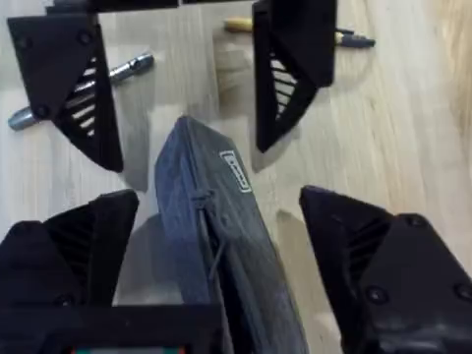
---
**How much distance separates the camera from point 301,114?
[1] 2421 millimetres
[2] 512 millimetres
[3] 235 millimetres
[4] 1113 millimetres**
[3]

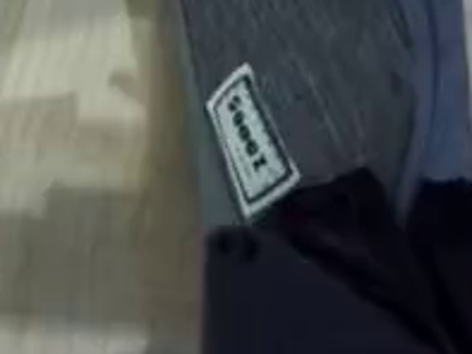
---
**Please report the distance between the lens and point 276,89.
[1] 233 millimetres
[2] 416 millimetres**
[1]

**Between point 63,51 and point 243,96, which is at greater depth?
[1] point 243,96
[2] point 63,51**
[2]

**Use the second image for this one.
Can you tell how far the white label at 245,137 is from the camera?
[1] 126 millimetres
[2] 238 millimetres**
[2]

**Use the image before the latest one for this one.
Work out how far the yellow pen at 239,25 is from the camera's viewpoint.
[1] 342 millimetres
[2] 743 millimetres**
[1]

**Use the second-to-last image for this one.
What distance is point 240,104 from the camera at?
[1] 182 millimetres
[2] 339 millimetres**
[2]

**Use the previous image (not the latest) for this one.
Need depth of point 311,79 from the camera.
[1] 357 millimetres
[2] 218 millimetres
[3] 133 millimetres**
[2]

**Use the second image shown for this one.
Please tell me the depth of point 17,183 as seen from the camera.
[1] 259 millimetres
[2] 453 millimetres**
[1]

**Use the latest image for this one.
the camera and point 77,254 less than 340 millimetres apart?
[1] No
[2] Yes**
[2]

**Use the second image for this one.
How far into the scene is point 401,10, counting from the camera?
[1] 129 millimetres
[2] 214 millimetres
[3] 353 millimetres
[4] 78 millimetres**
[2]

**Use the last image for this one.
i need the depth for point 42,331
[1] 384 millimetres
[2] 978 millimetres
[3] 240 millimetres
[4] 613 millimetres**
[3]

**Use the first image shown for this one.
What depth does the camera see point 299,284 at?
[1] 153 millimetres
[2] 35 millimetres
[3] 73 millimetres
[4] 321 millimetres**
[4]

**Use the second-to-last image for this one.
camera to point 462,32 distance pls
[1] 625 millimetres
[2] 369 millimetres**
[2]

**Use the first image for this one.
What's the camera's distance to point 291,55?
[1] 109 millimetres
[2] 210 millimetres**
[2]

